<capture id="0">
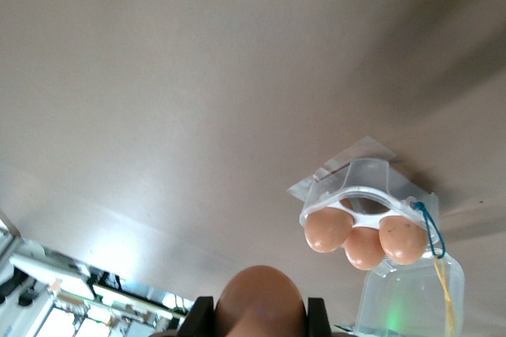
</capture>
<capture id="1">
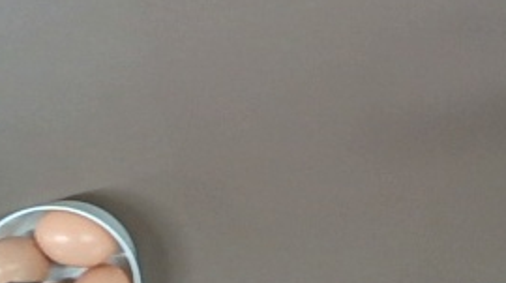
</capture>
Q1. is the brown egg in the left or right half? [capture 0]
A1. Right.

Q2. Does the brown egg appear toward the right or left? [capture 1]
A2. Left.

